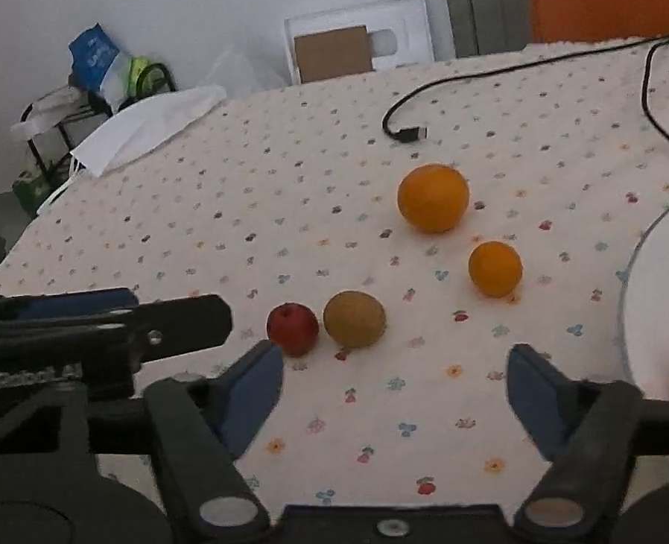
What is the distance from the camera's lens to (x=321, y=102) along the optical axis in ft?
1.617

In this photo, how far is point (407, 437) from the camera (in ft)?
0.688

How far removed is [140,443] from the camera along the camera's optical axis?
0.086 metres

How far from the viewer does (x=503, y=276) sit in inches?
9.54

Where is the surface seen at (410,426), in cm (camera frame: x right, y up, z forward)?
(2.9, -6.2, 21.3)

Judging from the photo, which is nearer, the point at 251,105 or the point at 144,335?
the point at 144,335

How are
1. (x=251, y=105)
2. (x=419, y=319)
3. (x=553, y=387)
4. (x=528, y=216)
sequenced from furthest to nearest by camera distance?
(x=251, y=105) > (x=528, y=216) > (x=419, y=319) > (x=553, y=387)

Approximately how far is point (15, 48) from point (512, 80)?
7.264 feet

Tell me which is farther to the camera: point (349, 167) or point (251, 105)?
point (251, 105)

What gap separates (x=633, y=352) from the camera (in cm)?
16.1

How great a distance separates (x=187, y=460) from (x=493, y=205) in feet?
0.877

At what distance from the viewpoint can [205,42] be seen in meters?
1.766

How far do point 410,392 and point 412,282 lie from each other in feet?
0.221

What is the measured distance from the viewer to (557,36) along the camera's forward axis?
0.559m

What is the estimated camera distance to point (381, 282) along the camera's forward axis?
0.931ft

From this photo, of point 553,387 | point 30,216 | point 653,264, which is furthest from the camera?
point 30,216

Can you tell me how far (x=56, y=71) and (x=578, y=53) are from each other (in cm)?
210.2

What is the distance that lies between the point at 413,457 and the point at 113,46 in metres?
1.965

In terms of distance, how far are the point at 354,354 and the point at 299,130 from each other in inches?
10.27

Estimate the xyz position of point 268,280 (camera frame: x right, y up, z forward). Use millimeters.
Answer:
(-37, -5, 309)

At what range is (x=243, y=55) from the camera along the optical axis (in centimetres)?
158.3

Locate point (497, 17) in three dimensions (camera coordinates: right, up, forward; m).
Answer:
(0.489, 0.776, 1.519)
